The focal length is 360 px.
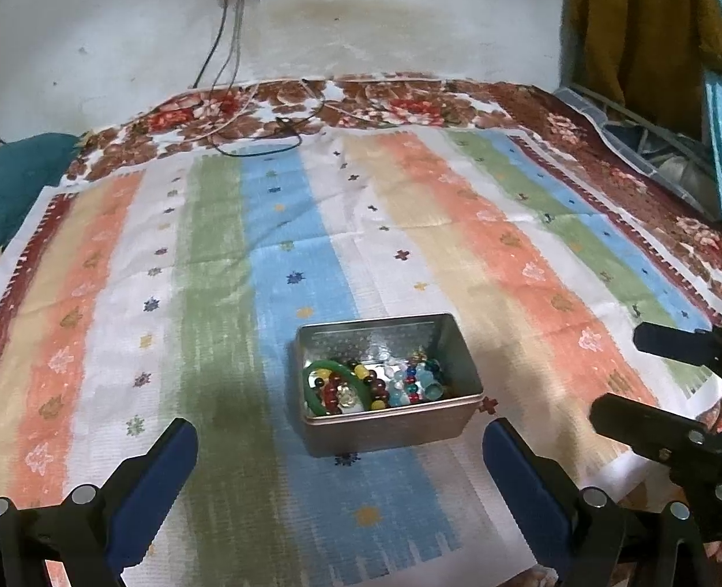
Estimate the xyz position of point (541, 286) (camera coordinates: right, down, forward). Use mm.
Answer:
(251, -13, 449)

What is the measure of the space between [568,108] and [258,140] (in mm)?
1079

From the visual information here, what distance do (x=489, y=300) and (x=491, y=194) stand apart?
30.1cm

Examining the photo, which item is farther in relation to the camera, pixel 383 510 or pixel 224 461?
pixel 224 461

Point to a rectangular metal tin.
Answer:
[391,400]

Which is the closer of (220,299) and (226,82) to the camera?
(220,299)

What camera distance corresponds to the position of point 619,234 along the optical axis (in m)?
0.58

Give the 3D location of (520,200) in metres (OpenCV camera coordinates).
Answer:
(0.308, -0.183, 0.623)

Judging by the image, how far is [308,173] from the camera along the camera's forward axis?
62.7 centimetres

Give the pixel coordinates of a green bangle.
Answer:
(319,386)

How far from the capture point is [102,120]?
2.545ft

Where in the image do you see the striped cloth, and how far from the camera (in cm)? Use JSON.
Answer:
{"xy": [230, 302], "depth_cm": 39.7}

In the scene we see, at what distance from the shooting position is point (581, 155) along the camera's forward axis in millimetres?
894

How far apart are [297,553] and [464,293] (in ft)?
1.11

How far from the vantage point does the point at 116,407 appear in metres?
0.28

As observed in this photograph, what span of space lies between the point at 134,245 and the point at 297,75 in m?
0.75

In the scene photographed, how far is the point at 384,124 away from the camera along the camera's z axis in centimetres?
84.1

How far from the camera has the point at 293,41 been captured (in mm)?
835

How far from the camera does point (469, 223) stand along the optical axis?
538 mm

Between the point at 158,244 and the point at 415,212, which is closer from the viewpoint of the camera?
the point at 158,244
